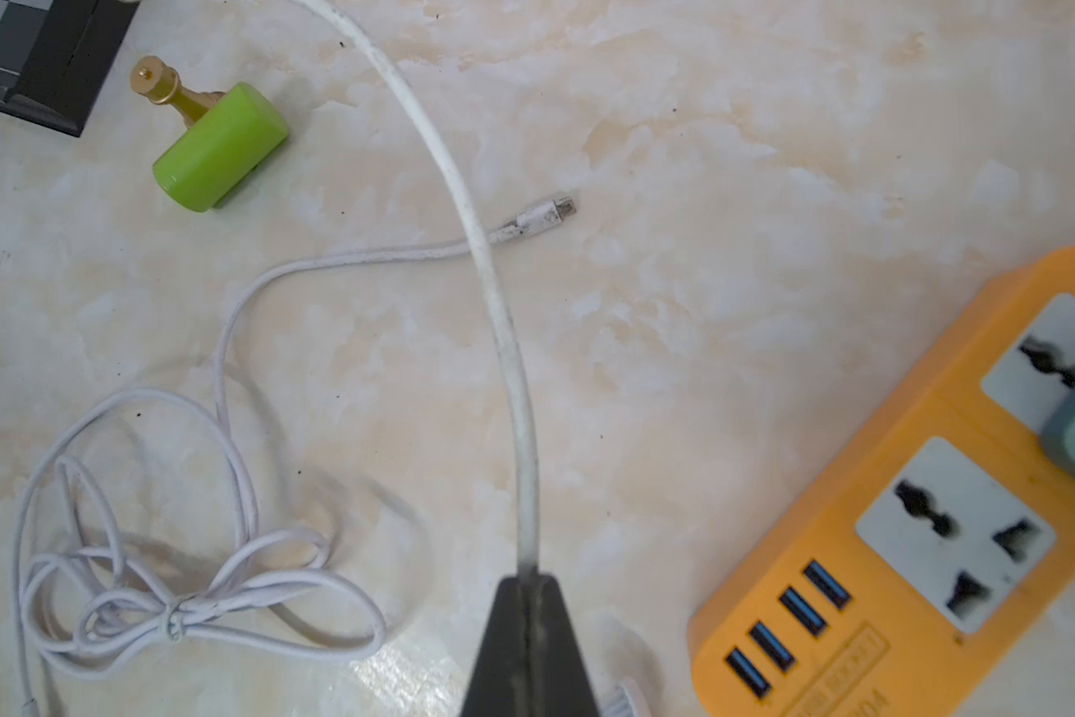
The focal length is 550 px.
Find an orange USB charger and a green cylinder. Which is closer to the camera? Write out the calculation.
Orange USB charger: pixel (940, 533), depth ≈ 14.4 cm
Green cylinder: pixel (240, 129), depth ≈ 25.2 cm
Comparison: 14.4 < 25.2
Closer: orange USB charger
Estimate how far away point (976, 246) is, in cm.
18.3
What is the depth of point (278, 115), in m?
0.270
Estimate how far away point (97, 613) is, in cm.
25.2
